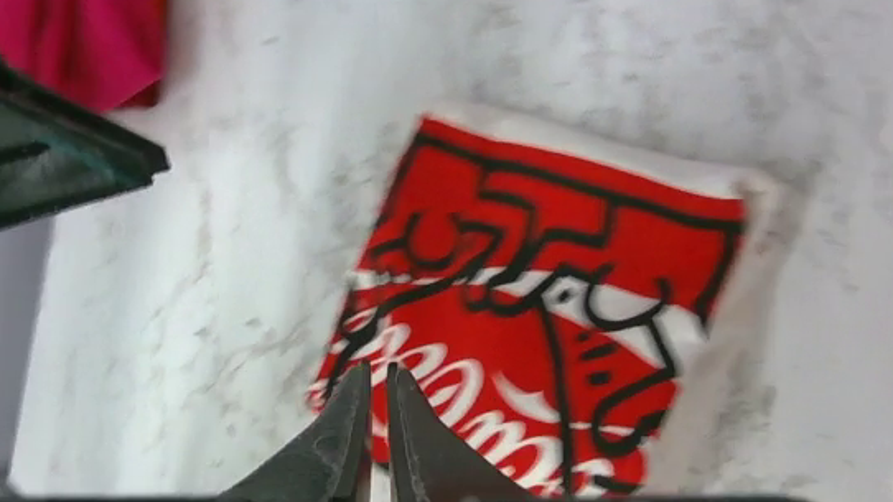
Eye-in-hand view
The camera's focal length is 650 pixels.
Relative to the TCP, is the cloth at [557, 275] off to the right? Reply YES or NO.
YES
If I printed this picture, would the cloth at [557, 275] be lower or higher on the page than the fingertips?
higher
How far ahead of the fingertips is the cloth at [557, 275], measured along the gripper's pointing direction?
approximately 0.131 meters
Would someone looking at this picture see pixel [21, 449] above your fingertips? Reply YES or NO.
NO
